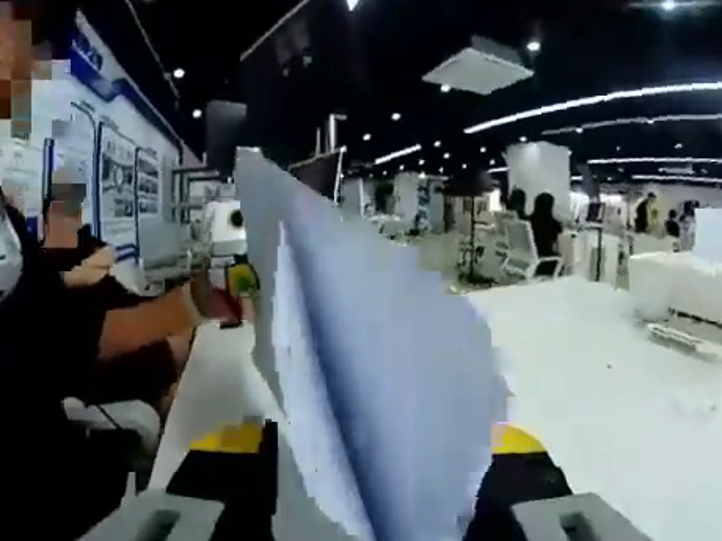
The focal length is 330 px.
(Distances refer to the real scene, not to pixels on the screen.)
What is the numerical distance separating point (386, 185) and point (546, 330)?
5227mm

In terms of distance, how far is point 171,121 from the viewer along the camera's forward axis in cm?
417.0

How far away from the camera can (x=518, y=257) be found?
9.922ft

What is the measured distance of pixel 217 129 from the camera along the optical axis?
1.497 m

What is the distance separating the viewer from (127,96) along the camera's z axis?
239.4 cm

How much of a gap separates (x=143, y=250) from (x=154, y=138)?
161.0 centimetres

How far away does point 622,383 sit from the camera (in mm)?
314

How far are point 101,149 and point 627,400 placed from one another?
10.527 ft

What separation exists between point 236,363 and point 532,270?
2943mm

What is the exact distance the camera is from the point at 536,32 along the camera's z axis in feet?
7.765

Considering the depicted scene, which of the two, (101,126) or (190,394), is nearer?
(190,394)

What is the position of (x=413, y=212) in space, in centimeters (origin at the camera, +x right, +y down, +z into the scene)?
(90.6, -100.7, 561.0)

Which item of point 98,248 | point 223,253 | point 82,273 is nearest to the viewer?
point 223,253

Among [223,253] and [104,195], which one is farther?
[104,195]

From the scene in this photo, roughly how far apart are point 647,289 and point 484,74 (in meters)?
3.439

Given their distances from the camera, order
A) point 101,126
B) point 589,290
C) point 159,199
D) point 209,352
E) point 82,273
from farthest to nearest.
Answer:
point 159,199 > point 101,126 > point 82,273 > point 589,290 > point 209,352

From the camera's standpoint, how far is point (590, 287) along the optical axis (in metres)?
0.768

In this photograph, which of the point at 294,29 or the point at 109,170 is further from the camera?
the point at 109,170

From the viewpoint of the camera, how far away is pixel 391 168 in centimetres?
546.7

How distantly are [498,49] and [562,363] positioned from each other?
3324 mm

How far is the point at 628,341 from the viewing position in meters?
0.425

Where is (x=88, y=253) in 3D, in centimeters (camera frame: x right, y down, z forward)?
(-136.9, -9.3, 124.1)

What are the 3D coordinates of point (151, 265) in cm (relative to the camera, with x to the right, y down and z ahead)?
(-237.4, -6.2, 320.6)
